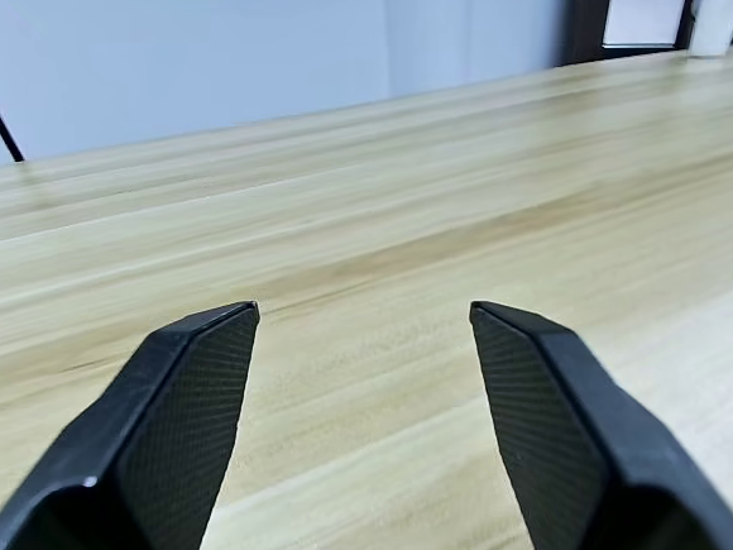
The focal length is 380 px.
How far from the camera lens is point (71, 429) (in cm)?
5.5

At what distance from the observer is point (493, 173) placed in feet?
1.225

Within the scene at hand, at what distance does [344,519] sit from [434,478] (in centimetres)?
3.1

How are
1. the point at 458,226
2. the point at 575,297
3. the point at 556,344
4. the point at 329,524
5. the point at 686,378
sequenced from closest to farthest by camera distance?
the point at 556,344, the point at 329,524, the point at 686,378, the point at 575,297, the point at 458,226

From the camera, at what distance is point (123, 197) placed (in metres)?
0.430

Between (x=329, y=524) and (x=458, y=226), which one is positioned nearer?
(x=329, y=524)

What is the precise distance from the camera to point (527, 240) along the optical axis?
0.254 m

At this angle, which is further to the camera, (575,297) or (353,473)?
(575,297)

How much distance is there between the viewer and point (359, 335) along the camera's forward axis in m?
0.189

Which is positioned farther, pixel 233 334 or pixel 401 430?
pixel 401 430

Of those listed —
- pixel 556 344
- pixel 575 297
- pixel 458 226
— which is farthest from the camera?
pixel 458 226

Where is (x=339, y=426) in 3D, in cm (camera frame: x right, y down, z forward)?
(-1.0, 5.8, 14.5)

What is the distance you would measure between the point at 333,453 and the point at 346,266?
0.133 metres

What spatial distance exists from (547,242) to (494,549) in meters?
0.193

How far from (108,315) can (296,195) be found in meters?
0.198

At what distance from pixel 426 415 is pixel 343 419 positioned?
0.032 metres

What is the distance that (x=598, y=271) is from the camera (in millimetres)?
218

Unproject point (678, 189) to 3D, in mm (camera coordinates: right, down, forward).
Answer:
(245, -67, 302)

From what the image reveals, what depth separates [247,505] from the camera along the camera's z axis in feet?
0.403

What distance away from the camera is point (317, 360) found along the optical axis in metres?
0.176

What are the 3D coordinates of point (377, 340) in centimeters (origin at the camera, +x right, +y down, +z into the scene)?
(0.5, 3.2, 18.4)

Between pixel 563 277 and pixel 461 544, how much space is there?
6.15 inches

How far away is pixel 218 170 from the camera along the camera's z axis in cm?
50.2
